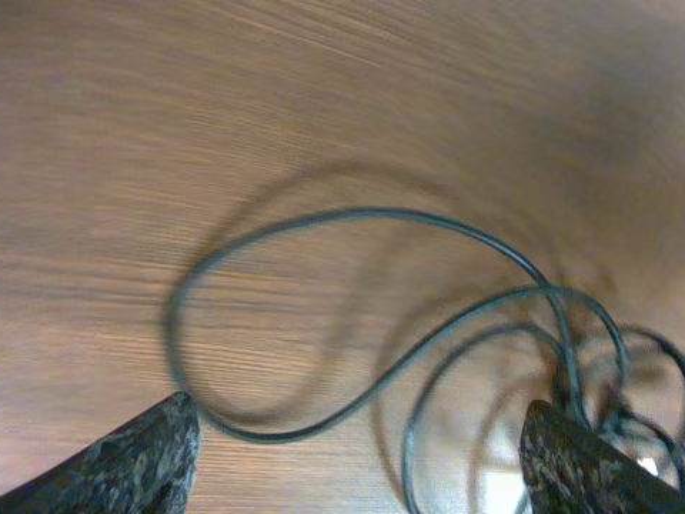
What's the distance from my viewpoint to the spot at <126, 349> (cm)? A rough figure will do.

~24 cm.

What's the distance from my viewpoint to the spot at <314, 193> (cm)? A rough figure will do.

~27 cm.

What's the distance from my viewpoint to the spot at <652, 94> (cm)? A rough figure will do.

~34 cm.

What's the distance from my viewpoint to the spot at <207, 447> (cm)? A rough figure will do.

~25 cm.

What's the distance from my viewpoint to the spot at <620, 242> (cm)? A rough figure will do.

~33 cm.

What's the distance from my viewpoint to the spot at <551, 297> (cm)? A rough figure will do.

~31 cm.

